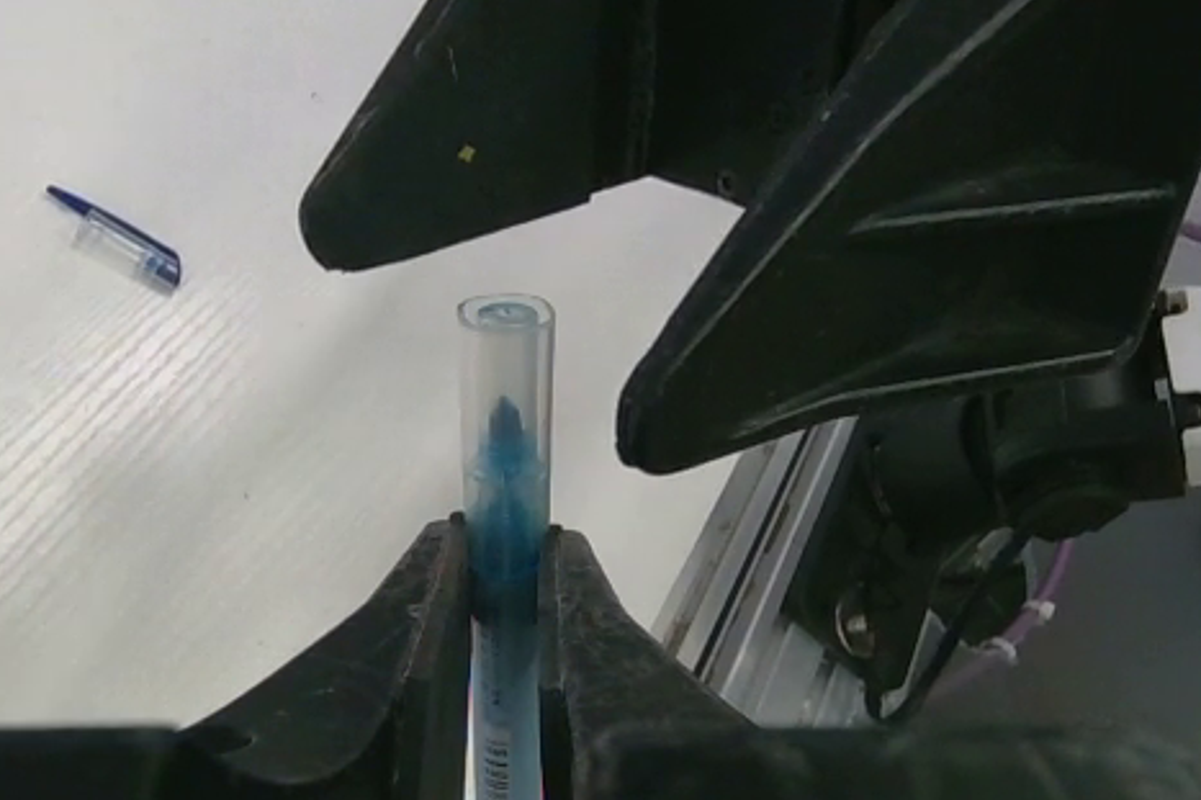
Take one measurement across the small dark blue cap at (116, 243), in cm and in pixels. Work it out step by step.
True size ≈ 4.3 cm
Opposite edges: (63, 213), (181, 280)
Size in pixels = √((181 − 63)² + (280 − 213)²) = 136 px
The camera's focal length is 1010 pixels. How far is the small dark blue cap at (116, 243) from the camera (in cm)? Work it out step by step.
Distance from the camera = focal length × true size / size in pixels = 1010 × 4.3 / 136 = 31.9 cm
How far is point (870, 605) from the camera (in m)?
0.461
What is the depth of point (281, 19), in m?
0.405
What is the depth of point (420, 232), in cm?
17.5
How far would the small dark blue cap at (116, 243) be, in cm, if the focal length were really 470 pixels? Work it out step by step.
Distance from the camera = focal length × true size / size in pixels = 470 × 4.3 / 136 = 14.9 cm
